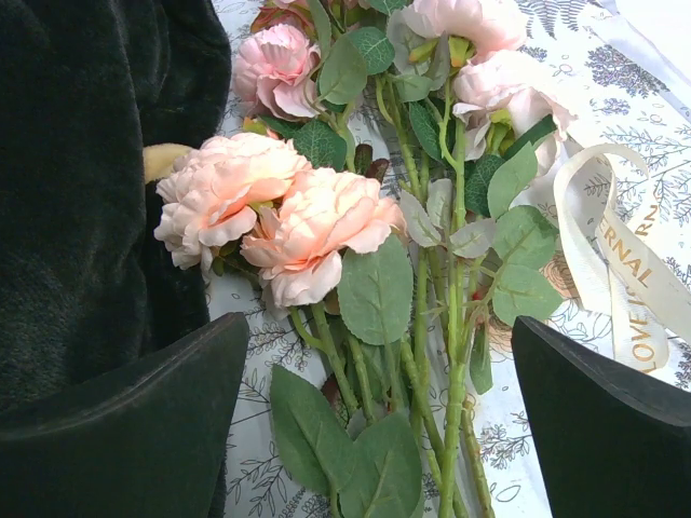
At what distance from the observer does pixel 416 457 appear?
6.50 inches

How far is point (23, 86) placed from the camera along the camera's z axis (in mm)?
172

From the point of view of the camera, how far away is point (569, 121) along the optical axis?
243 mm

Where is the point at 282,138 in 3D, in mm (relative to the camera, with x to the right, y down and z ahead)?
(-34, -67, 263)

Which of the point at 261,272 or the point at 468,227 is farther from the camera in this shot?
the point at 468,227

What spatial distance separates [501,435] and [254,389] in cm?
11.0

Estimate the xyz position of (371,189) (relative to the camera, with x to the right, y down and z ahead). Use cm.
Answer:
(1.2, -3.0, 20.1)

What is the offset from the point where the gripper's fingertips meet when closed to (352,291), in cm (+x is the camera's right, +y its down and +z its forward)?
(-0.9, -0.7, 4.3)

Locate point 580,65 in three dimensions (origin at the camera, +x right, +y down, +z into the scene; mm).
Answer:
(172, -143, 325)

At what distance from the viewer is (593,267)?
9.26 inches

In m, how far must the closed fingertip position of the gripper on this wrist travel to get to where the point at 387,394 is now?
0.056

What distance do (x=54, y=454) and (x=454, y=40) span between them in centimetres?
25.8

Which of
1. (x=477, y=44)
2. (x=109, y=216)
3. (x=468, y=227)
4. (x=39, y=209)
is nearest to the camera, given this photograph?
(x=39, y=209)

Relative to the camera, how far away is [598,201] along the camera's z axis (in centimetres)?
24.9

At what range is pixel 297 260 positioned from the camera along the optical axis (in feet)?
0.612

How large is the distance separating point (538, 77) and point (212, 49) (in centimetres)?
21.0

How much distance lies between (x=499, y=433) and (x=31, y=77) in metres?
0.227

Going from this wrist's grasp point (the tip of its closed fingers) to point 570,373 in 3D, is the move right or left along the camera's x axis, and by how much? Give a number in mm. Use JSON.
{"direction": "right", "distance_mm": 38}

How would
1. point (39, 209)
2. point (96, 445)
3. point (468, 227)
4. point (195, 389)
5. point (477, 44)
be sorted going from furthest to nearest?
1. point (477, 44)
2. point (468, 227)
3. point (39, 209)
4. point (195, 389)
5. point (96, 445)

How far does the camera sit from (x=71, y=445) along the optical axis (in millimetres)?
69

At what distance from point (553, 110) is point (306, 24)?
151 millimetres

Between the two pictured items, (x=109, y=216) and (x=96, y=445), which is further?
(x=109, y=216)

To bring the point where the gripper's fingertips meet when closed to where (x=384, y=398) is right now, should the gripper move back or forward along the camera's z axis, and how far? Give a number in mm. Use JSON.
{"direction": "forward", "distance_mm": 41}

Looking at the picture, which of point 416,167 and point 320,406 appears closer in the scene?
point 320,406

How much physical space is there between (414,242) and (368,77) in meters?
0.124

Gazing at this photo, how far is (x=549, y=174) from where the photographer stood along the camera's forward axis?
27.1 centimetres

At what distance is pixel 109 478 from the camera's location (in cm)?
7.8
